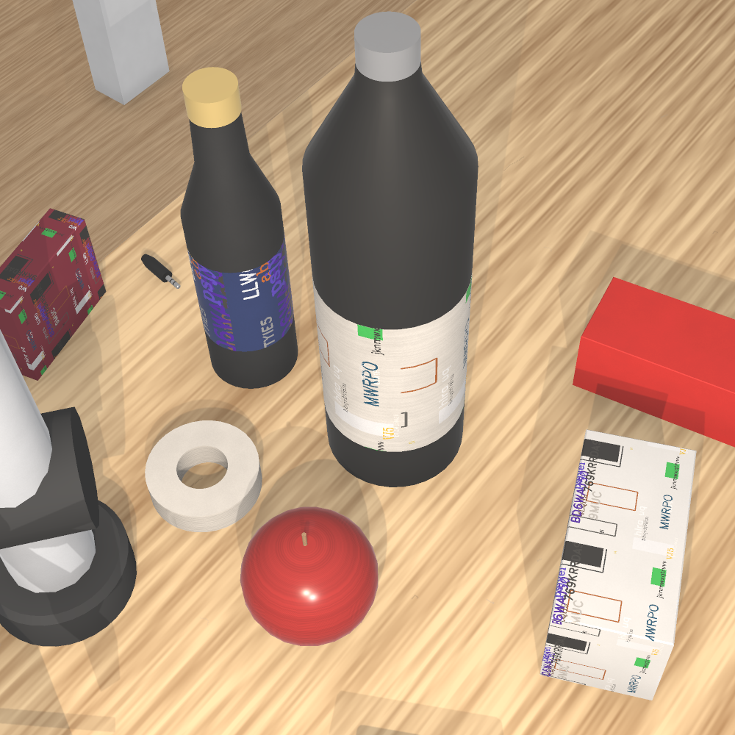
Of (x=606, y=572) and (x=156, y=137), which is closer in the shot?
(x=606, y=572)

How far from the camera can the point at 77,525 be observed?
24.66 inches

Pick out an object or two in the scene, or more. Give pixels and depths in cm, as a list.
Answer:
- bottle (392,261): 59.8 cm

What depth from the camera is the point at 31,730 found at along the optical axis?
2.202 feet

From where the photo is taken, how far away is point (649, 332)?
76.6 centimetres

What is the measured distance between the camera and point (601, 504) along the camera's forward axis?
0.666m

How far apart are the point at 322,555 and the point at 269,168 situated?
39.1cm

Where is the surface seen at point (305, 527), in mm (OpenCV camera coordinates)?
(-34, 88, 664)

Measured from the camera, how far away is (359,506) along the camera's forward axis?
0.753 metres

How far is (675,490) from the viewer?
0.670m

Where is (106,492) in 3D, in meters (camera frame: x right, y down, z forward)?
(-0.164, 0.079, 0.765)

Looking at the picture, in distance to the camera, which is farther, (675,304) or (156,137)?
(156,137)

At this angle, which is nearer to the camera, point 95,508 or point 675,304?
point 95,508

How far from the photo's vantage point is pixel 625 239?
886 mm

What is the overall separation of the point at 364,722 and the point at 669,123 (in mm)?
545

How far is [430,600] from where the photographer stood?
713 mm

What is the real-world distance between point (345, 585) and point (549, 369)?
9.48 inches

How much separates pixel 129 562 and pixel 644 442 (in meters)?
0.306
